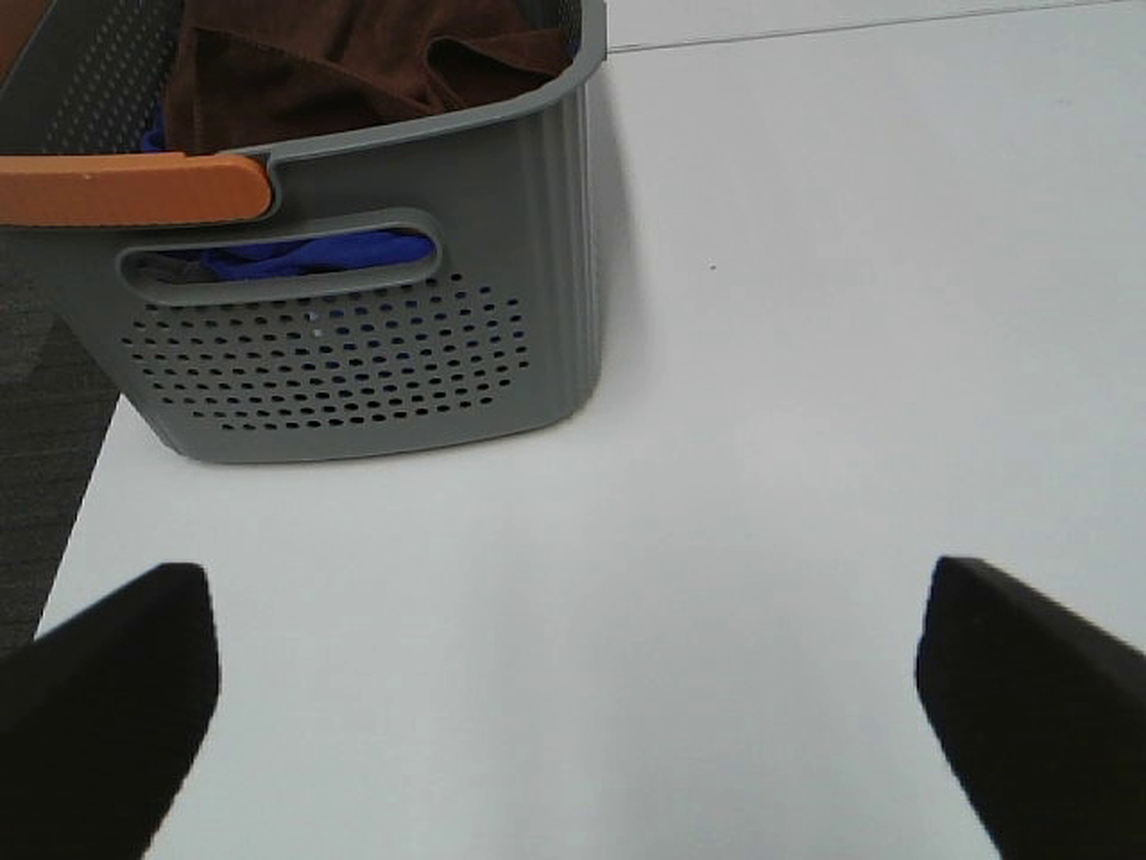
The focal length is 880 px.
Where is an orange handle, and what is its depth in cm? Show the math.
Location: (133, 183)
Opposite edges: (136, 154), (136, 226)
Span in the image = 226 - 154 = 72 px
Physical span ≈ 2.4 cm
Distance = focal length * physical span / span in the image = 880 * 2.4 / 72 = 29.3 cm
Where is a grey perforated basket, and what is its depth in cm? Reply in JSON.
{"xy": [357, 357], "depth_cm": 38.1}
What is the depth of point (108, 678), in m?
0.094
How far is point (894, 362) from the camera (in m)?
0.458
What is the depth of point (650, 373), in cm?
46.9
